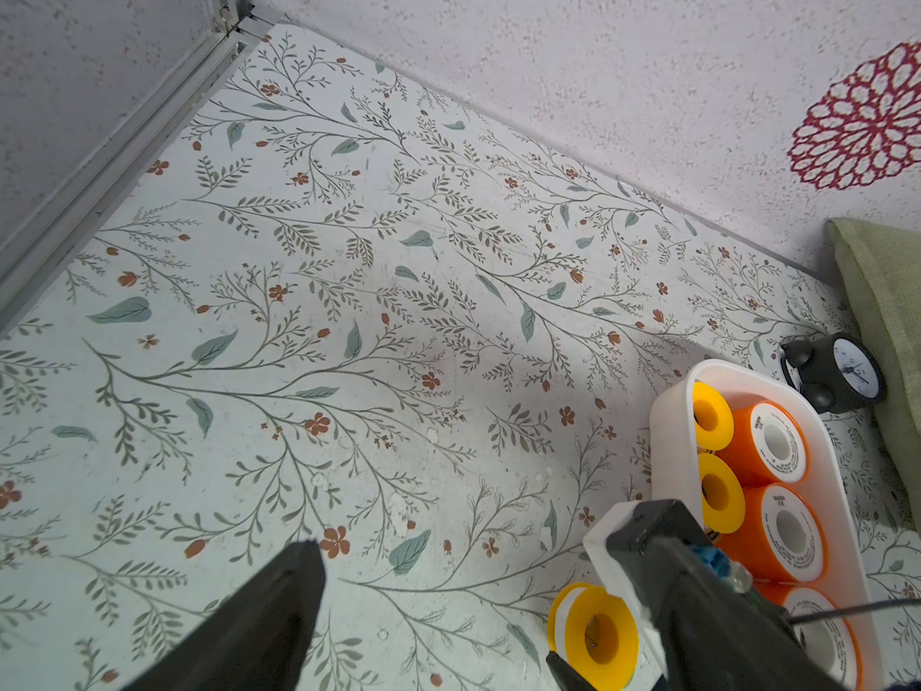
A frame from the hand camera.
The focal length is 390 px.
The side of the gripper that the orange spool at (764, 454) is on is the right.
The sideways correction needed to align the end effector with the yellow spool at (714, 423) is twenty centimetres to the right.
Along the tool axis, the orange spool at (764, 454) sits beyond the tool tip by twenty centimetres.
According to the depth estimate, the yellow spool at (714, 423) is thirty-four centimetres from the camera.
